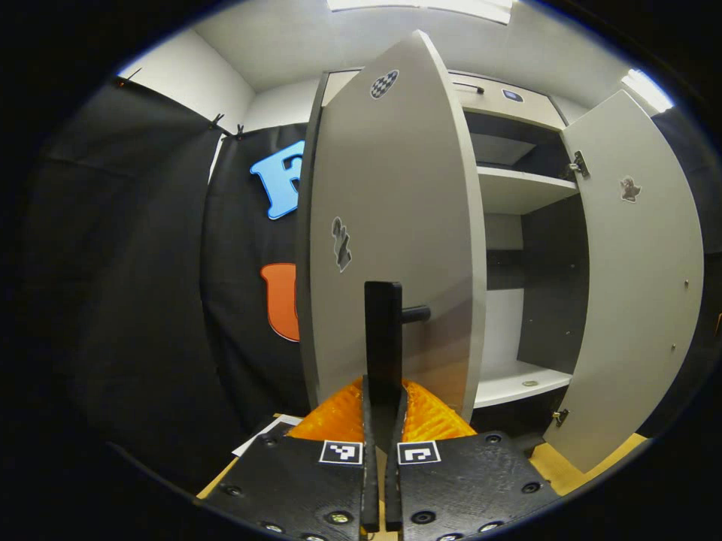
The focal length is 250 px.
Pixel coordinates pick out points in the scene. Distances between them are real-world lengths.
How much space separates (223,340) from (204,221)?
505mm

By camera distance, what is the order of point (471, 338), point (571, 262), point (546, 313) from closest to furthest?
point (471, 338) → point (571, 262) → point (546, 313)

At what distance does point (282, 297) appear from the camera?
79.1cm

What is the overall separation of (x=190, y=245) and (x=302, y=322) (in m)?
0.653

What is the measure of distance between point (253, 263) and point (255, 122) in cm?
84.8

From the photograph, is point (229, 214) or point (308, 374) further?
point (229, 214)

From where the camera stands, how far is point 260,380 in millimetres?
783

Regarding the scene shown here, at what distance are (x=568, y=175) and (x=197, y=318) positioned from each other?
110.7 centimetres

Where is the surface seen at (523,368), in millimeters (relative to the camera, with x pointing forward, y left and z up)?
(449, -402, -285)

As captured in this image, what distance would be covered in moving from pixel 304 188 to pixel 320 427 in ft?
1.033

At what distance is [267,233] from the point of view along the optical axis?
0.812m

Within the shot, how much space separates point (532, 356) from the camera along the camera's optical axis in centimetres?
46.6

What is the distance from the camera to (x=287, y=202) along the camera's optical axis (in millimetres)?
816

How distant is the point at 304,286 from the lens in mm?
307

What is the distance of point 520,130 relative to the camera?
30.9 centimetres

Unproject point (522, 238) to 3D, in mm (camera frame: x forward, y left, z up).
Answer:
(528, -429, 100)

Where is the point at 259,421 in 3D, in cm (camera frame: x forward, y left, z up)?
(76.0, 46.2, -72.2)

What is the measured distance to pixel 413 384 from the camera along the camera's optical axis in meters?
0.123

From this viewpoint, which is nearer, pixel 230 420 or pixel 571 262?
pixel 571 262

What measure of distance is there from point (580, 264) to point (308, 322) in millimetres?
482

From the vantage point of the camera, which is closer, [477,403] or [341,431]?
[341,431]

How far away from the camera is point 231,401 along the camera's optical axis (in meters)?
0.722

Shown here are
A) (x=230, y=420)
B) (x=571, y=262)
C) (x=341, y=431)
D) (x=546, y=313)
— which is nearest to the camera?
(x=341, y=431)
